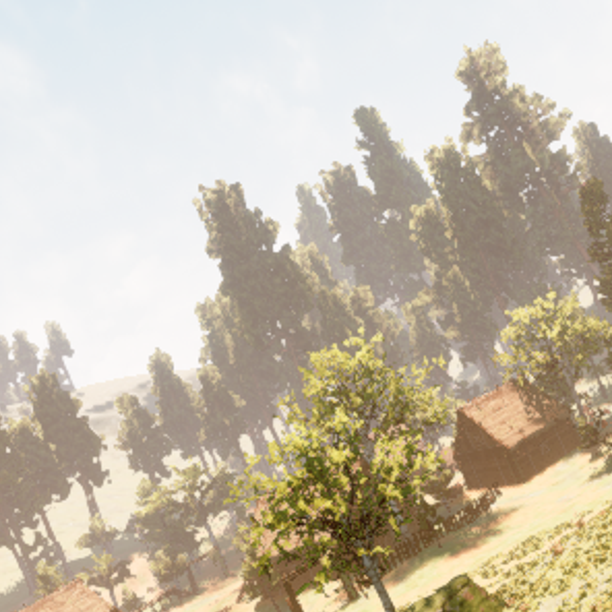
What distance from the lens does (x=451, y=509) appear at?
57.9 metres

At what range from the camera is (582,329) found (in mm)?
55994

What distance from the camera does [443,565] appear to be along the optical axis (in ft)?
129

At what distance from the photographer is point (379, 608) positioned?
37603 millimetres

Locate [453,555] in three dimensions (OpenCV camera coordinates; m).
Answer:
(9.74, 16.16, 41.04)

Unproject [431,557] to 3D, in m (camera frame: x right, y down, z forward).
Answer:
(8.71, 17.11, 43.40)

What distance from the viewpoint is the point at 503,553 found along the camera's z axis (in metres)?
35.6

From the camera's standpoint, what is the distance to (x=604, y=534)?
21681 millimetres

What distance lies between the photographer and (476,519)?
164 ft

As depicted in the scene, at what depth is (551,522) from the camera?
1444 inches

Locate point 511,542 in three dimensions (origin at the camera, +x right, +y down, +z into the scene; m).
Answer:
(12.24, 14.03, 36.84)

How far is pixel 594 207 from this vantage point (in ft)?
212
